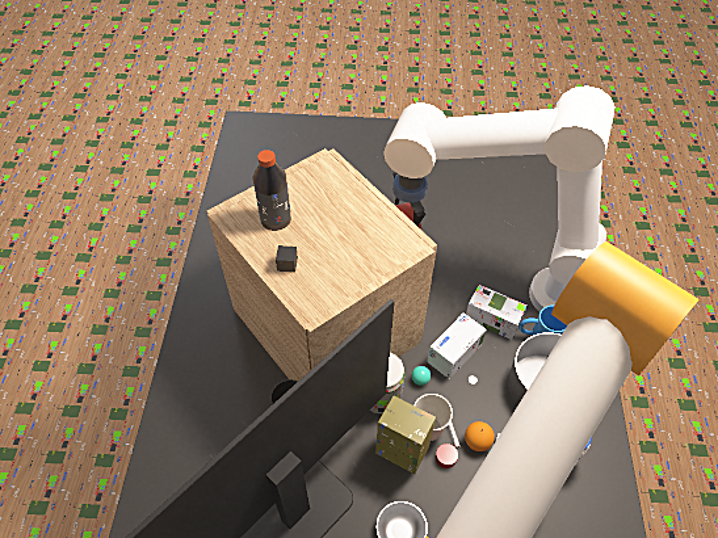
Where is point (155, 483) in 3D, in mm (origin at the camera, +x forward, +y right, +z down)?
(1325, -416, 439)

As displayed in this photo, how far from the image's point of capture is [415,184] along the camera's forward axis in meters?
1.44

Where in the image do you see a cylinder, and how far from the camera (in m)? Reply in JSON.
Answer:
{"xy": [446, 455], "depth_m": 1.340}

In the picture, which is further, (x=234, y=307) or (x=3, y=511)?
(x=3, y=511)

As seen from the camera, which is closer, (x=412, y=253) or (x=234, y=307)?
(x=412, y=253)

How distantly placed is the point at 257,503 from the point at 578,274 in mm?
700

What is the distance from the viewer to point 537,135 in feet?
3.97

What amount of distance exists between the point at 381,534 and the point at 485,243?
2.591 feet

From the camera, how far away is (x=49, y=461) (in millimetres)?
2093

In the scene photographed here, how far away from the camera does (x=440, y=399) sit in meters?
1.35

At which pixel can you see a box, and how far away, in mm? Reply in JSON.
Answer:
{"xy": [456, 345], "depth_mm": 1436}

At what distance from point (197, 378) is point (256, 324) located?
0.18 metres

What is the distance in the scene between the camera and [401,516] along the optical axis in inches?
50.54

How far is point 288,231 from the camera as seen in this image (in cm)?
127.2

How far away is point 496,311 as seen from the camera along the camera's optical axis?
149.6 centimetres

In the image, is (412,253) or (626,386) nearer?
(412,253)

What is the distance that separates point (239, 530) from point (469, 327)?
65.5 centimetres

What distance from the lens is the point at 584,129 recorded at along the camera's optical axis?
1138 millimetres

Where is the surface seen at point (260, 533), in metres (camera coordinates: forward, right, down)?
(1.258, -0.192, 0.515)

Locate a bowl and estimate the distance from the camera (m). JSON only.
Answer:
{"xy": [401, 526], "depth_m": 1.272}
